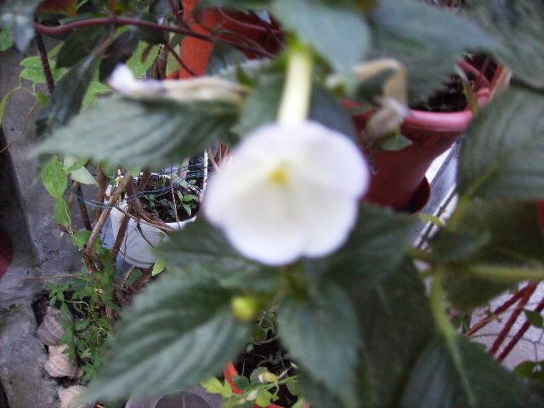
The width of the white flower tube is 3.7 centimeters.
The distance from the camera to the dark green leaf at (143, 131) comes out to 16.7 centimeters.
Looking through the camera, the white flower tube is about 14.4 centimeters away.
